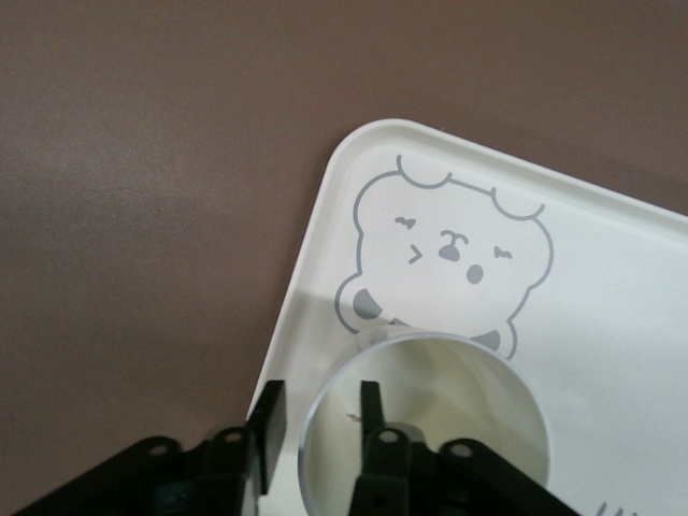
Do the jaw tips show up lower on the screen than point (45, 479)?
no
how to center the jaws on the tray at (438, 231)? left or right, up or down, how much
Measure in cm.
right by 5.5 cm; up by 7.4 cm
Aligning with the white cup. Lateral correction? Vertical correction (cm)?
right by 5.6 cm; up by 0.2 cm
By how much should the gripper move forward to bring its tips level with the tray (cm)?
4.9 cm
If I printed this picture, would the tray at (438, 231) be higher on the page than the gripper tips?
yes
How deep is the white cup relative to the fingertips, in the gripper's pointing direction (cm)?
3.0 cm
